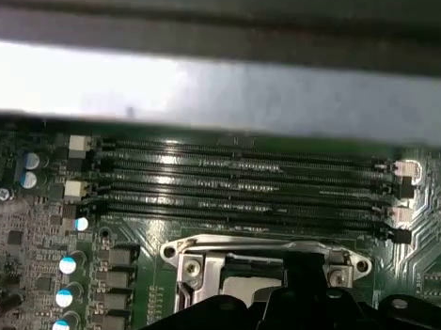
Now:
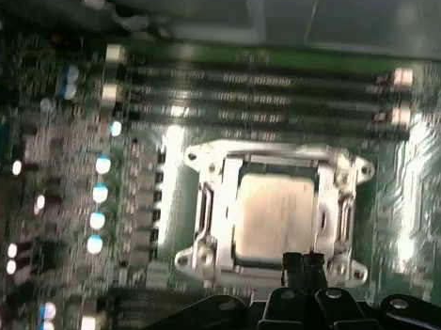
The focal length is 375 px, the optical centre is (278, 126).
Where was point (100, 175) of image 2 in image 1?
[64, 274]
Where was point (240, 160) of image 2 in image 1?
[222, 257]
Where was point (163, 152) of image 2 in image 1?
[136, 247]
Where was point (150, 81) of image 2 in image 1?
[121, 166]
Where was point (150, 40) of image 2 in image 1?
hidden
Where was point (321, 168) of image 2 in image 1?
hidden
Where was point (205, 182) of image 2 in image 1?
[183, 283]
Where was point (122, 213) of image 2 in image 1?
[90, 316]
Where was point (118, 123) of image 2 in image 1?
[85, 218]
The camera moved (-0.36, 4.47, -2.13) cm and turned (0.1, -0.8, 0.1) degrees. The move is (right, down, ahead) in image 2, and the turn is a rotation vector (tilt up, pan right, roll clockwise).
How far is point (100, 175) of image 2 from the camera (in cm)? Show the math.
Match in image 1: (64, 274)
Lens distortion: small
With the camera's turn undone = (64, 274) rotated by (-0.1, 0.8, -0.1) degrees = (71, 274)
Parallax in y = 274 - 175 = 99 px
Pixels from centre = 274 - 126 = 148 px
Depth = (focal length * move down - pixels from centre * move ahead) / parallax = (375 * 4.47 - 148 * (-2.13)) / 99 = (1676.25 - (-315.24)) / 99 = 1991.49 / 99 = 20.1 cm
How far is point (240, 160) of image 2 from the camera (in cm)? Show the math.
Match in image 1: (222, 257)
Lens distortion: small
With the camera's turn undone = (222, 257) rotated by (-0.1, 0.8, -0.1) degrees = (228, 258)
Parallax in y = 258 - 160 = 98 px
Pixels from centre = 258 - 126 = 132 px
Depth = (focal length * move down - pixels from centre * move ahead) / parallax = (375 * 4.47 - 132 * (-2.13)) / 98 = (1676.25 - (-281.16)) / 98 = 1957.41 / 98 = 20.0 cm
